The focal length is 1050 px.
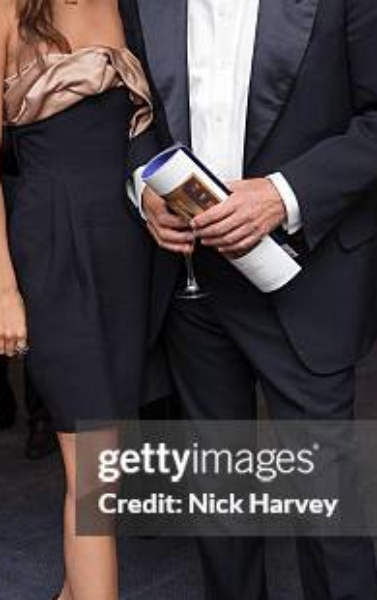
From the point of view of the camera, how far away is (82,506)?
1.86 m

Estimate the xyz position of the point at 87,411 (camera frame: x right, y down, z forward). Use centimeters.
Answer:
(-17, 19, 182)

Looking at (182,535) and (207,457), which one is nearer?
(207,457)

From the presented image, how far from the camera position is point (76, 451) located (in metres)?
1.85

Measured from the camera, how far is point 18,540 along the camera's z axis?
2862 millimetres

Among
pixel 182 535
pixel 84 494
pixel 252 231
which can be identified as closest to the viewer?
pixel 252 231

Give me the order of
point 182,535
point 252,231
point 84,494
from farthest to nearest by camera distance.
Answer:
point 182,535
point 84,494
point 252,231

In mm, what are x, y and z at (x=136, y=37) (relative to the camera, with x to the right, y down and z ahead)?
(-88, -443, 1772)

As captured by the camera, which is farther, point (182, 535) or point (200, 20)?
point (182, 535)

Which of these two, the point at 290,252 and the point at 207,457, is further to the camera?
the point at 207,457

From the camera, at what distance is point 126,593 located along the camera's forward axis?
8.40 ft

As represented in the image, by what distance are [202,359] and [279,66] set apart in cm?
56

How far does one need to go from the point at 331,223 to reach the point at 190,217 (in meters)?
0.23

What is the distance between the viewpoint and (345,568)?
66.5 inches

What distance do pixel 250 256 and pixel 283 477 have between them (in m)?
0.40

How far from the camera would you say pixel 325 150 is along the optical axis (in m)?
1.61

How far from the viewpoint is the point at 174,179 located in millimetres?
1514

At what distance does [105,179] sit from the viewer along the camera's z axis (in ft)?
5.81

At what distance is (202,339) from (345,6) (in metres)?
0.63

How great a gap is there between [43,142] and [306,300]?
0.51 m

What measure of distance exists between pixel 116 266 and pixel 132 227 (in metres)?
0.07

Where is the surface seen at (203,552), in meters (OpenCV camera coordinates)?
(0.03, 0.49, 2.04)

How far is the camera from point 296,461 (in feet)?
5.68
